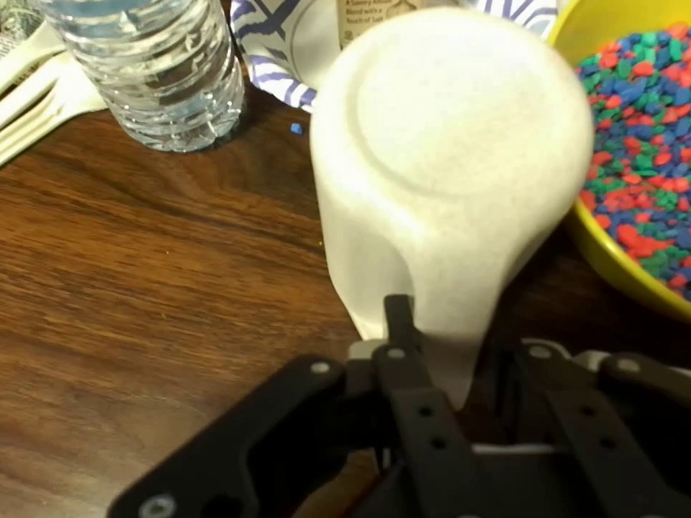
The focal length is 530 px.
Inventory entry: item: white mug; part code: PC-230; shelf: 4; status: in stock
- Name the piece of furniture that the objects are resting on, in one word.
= Table
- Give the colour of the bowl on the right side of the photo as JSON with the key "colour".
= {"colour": "yellow"}
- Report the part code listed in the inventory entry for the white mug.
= The part code is PC-230.
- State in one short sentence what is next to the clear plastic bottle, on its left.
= White plastic forks are next to the bottle.
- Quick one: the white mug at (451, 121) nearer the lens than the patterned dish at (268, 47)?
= Yes.
